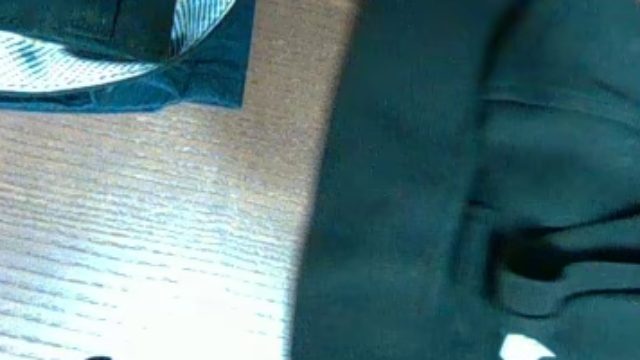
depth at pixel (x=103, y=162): 24.6 cm
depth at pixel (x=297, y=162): 25.2 cm
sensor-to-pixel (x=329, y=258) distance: 25.3 cm
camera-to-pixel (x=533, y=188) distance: 25.5 cm
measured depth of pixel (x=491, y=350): 25.7 cm
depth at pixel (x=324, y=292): 25.3 cm
